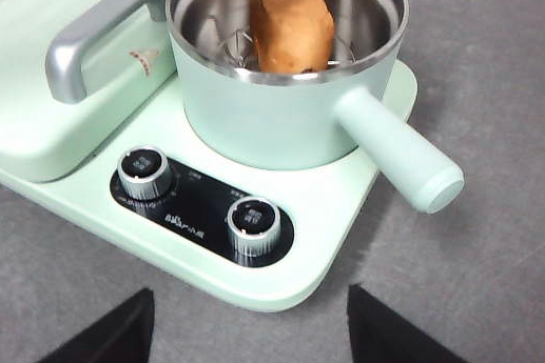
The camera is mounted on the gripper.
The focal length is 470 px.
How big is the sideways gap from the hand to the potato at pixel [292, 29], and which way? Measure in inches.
Something like 1 inch to the right.
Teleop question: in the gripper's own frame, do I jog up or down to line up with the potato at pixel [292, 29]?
It's up in the gripper's frame.
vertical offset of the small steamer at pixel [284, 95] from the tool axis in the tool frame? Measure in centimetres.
The gripper should go 2 centimetres up.
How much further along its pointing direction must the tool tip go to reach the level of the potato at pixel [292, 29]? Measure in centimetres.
22 centimetres from the fingertips.
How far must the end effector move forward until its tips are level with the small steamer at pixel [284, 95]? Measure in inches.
7 inches in the pointing direction.
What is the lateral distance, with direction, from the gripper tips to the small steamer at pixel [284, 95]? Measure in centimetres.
Looks like 2 centimetres to the right.
